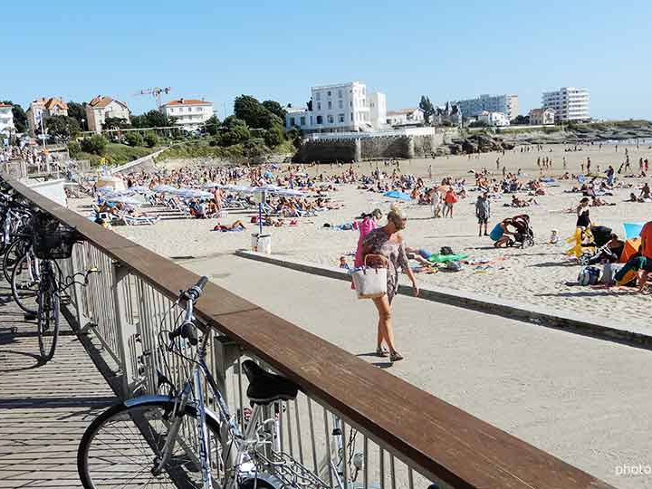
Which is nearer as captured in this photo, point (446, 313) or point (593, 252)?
point (446, 313)

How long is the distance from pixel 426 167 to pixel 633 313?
2653 inches

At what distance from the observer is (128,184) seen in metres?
48.3

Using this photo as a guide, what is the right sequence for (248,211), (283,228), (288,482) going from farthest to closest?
(248,211), (283,228), (288,482)

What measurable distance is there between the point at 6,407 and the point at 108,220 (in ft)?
82.9

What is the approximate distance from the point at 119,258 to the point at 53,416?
1.13 meters

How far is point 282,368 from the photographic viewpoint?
72.3 inches

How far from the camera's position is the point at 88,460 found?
2.86m

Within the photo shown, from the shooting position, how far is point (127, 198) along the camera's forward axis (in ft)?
103

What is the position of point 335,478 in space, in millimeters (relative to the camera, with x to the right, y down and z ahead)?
(34, 837, 2238)

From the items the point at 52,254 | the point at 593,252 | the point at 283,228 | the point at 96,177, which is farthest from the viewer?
the point at 96,177

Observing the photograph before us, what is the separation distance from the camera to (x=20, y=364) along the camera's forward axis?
4744 mm

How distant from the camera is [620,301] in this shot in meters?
11.3

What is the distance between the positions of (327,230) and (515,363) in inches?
709

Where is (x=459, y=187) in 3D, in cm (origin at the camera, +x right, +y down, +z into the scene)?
(836, -354, 3914)

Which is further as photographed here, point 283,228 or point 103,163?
point 103,163

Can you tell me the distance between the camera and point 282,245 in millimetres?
21353

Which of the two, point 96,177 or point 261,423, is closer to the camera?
point 261,423

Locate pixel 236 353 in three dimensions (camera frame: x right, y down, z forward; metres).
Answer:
(-0.34, 0.42, 2.39)

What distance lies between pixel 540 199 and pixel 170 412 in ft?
110

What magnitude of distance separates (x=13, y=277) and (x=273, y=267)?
884cm

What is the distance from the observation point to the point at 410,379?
280 inches

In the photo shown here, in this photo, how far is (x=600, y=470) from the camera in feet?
16.0
